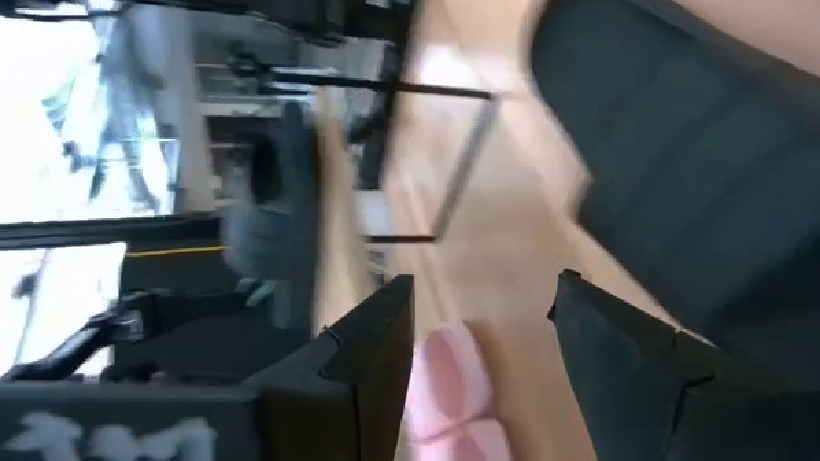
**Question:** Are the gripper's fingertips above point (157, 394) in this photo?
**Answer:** Yes

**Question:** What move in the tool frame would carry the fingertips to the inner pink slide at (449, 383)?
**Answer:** 0.4 centimeters to the left / 23.5 centimeters down / 23.7 centimeters forward

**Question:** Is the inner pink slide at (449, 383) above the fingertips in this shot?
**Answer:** No

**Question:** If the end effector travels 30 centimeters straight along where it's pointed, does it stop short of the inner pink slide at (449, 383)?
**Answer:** No

